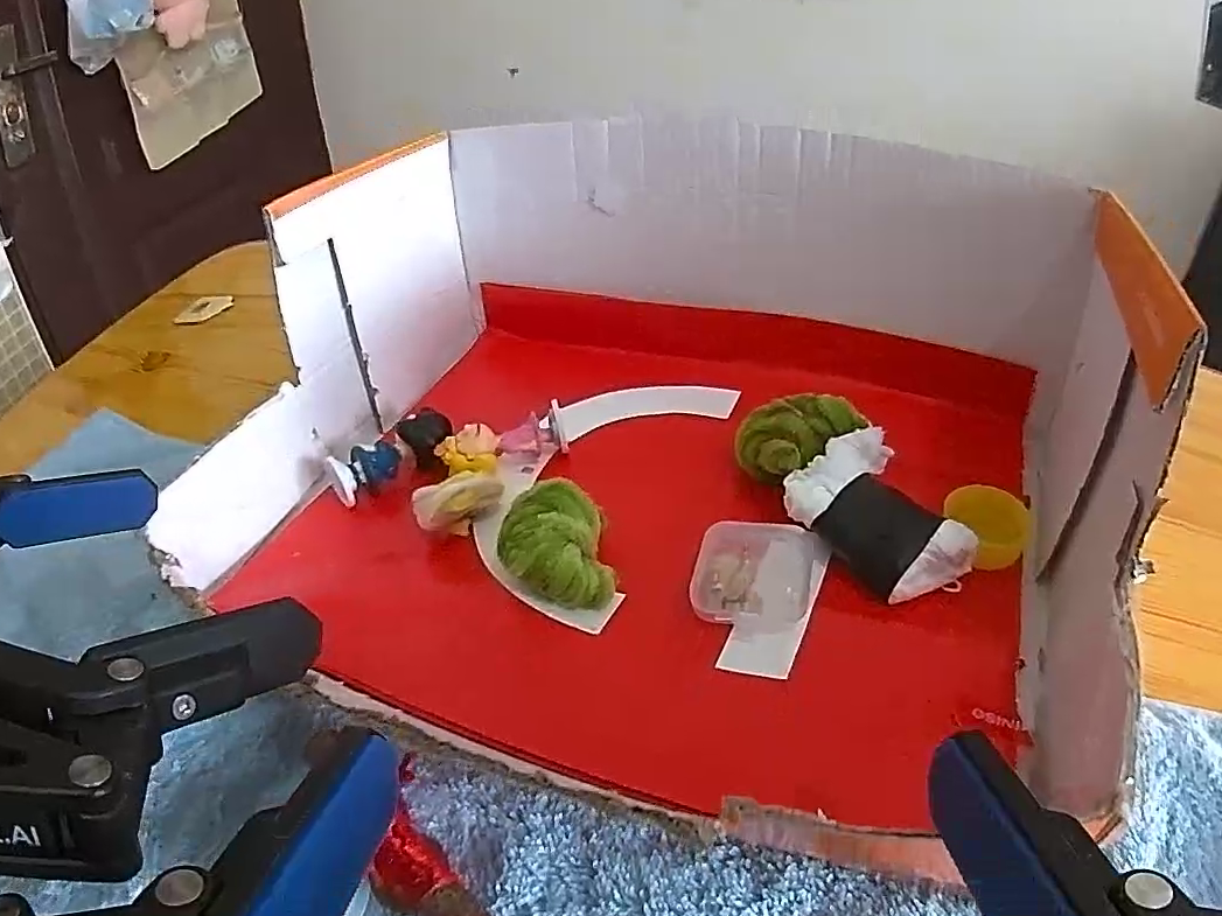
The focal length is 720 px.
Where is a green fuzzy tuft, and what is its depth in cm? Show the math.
Position in the image: (544, 545)
Opposite edges: (515, 500), (611, 596)
Apparent span = sqrt((611 - 515)**2 + (596 - 500)**2) = 136 px
Physical span ~ 4.1 cm
Depth = focal length * physical span / apparent span = 720 * 4.1 / 136 = 21.7 cm
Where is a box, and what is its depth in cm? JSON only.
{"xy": [998, 313], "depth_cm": 24.7}
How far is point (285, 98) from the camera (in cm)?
121.5
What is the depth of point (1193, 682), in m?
0.188
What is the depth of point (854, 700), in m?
0.185
